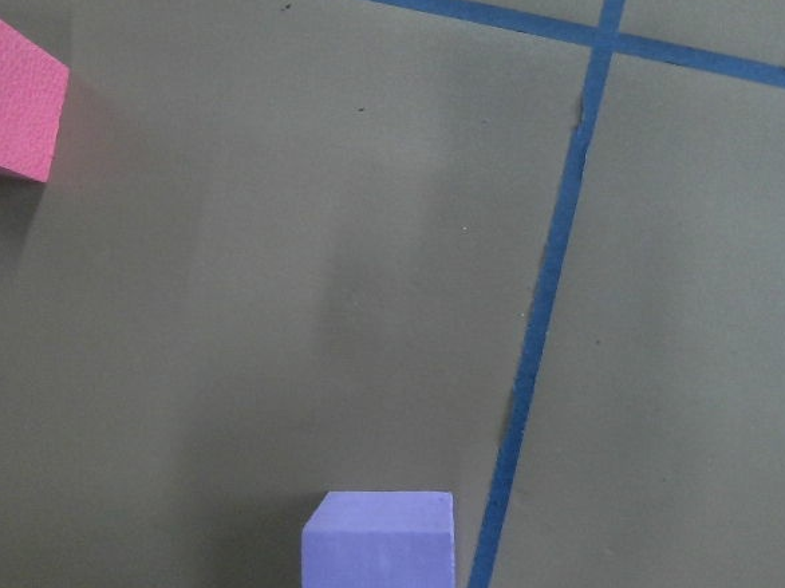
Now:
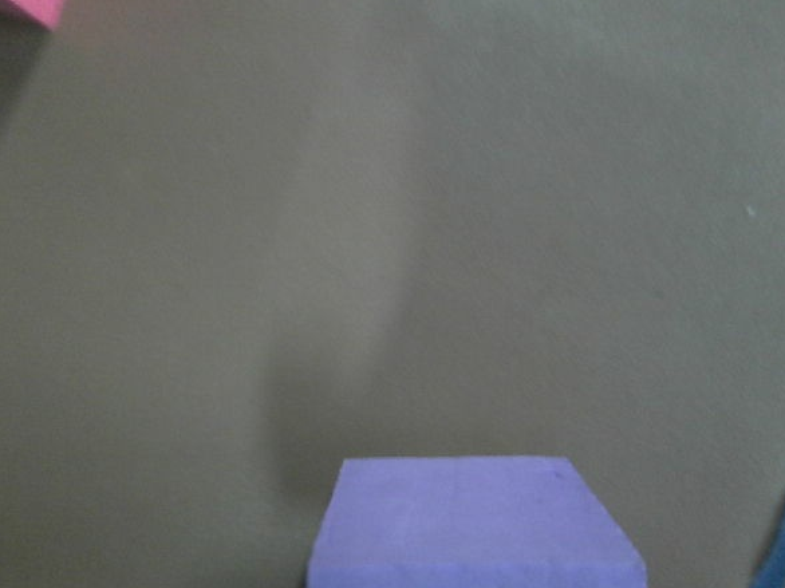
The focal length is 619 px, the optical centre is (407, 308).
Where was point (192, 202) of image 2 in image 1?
[139, 273]
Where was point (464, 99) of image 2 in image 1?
[290, 192]
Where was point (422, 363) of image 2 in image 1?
[286, 350]
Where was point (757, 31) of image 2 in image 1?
[454, 130]
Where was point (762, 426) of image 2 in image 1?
[492, 360]
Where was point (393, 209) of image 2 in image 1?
[257, 261]
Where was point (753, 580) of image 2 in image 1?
[501, 455]
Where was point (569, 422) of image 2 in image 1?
[378, 373]
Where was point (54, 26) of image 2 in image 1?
[47, 181]
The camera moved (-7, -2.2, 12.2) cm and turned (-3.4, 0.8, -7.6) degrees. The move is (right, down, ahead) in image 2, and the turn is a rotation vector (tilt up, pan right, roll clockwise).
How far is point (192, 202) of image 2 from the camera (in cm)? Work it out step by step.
Same point in image 1: (139, 273)
Lens distortion: small
Without the rotation = (139, 273) rotated by (3.4, -0.8, 7.6) degrees = (136, 199)
Parallax in x = 136 − 192 = -56 px
Pixels from centre = 136 − 407 = -271 px
Depth = (focal length × move right − pixels from centre × move ahead) / parallax = (619 × (-7) − (-271) × 12.2) / (-56) = (-4333 − (-3306.2)) / (-56) = -1026.8 / (-56) = 18.3 cm
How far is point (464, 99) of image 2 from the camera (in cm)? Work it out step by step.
Same point in image 1: (290, 192)
Lens distortion: small
Without the rotation = (290, 192) rotated by (3.4, -0.8, 7.6) degrees = (298, 138)
Parallax in x = 298 − 464 = -166 px
Pixels from centre = 298 − 407 = -109 px
Depth = (focal length × move right − pixels from centre × move ahead) / parallax = (619 × (-7) − (-109) × 12.2) / (-166) = (-4333 − (-1329.8)) / (-166) = -3003.2 / (-166) = 18.1 cm
